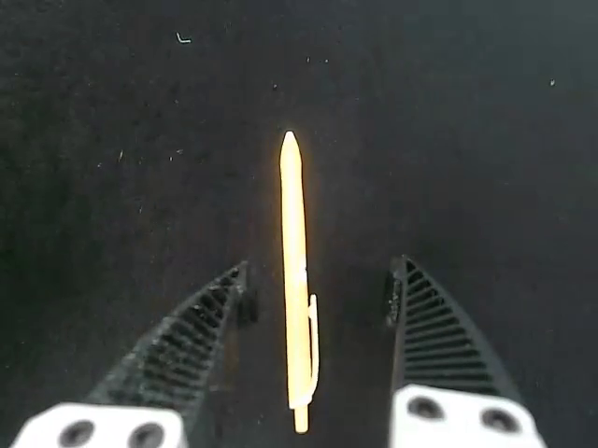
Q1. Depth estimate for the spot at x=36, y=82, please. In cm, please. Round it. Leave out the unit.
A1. 20

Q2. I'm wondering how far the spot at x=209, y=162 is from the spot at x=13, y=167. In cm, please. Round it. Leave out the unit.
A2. 9

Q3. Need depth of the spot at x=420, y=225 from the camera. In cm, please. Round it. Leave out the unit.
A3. 23

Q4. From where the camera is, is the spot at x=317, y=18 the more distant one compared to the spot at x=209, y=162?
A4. Yes.

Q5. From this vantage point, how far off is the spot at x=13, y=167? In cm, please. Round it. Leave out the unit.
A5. 19

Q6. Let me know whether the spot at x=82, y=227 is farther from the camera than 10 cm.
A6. Yes.

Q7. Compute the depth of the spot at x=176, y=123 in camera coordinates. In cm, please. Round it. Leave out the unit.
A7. 22

